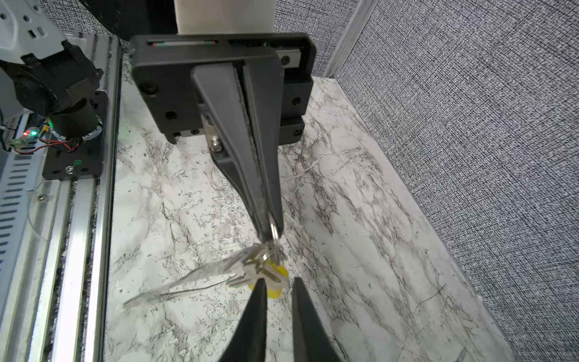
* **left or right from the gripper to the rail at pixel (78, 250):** Left
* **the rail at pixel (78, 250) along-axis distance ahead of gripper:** 15.4 cm
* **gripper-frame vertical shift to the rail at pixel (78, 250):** 13.6 cm down
